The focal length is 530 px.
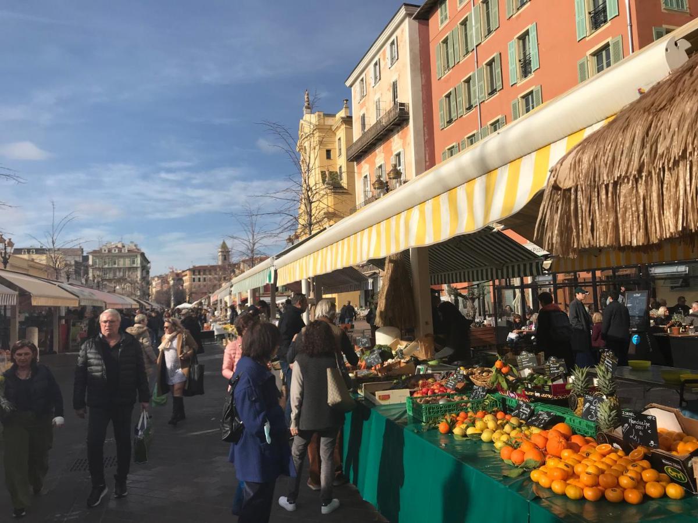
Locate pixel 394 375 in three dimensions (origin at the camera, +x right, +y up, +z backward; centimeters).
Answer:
(49, -123, -571)

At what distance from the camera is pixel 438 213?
13.7 feet

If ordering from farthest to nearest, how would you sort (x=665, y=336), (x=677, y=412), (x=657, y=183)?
(x=665, y=336) > (x=677, y=412) > (x=657, y=183)

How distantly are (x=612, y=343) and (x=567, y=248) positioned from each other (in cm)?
793

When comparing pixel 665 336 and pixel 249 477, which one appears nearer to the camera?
pixel 249 477

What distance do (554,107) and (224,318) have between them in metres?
29.1

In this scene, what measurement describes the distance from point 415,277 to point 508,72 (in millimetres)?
18525

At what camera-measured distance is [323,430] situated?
445 centimetres

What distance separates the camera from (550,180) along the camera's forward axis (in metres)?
2.62

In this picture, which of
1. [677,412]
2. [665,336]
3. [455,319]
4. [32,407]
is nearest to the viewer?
[677,412]

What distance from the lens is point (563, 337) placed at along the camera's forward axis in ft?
24.7

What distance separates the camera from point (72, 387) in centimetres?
1270

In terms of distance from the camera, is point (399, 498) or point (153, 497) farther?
point (153, 497)

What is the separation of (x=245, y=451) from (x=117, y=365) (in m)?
2.05

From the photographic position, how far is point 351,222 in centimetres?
616

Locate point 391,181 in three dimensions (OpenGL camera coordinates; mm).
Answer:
(2237, 4242, -28109)

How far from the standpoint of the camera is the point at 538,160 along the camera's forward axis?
307 cm

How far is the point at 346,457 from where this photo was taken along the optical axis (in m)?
5.17

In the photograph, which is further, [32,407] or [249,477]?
[32,407]

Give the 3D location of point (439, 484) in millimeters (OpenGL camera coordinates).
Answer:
(544, -1342, -3189)

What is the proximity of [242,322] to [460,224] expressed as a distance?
405cm

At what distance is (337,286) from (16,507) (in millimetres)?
11919

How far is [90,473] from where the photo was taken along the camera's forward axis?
5.14 meters
